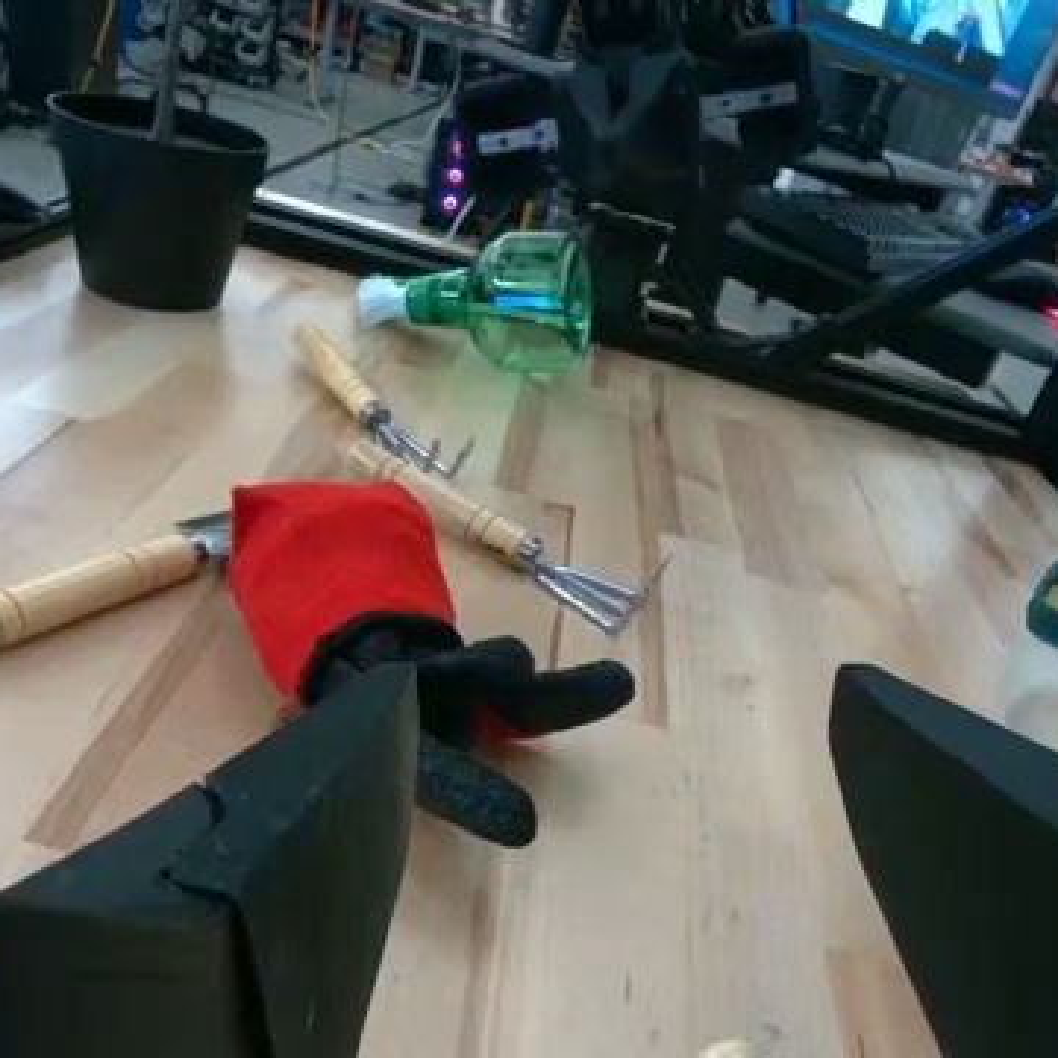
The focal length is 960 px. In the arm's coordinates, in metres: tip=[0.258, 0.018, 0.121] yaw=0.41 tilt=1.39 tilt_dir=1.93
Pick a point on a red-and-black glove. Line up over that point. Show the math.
Red-and-black glove: pixel (336, 574)
Spot straight below the gripper: below the image
Gap right in the image ≈ -0.050 m
Gap up in the image ≈ 0.167 m
Image right, in the arm's axes = (cos(yaw), sin(yaw)) = (cos(0.41), sin(0.41)) = (0.917, 0.399)
Image up, in the arm's axes = (-sin(yaw), cos(yaw)) = (-0.399, 0.917)
Move = gap right × image right + gap up × image up = -0.050 × (0.917, 0.399) + 0.167 × (-0.399, 0.917) = (-0.112, 0.133) m
Goal = tip + move = (0.258, 0.018) + (-0.112, 0.133) = (0.146, 0.151) m
Length of the move = √((-0.112)² + 0.133²) = 0.174 m
Lined up to begin with (within 0.02 m)? 0.174 ≥ 0.02, so no
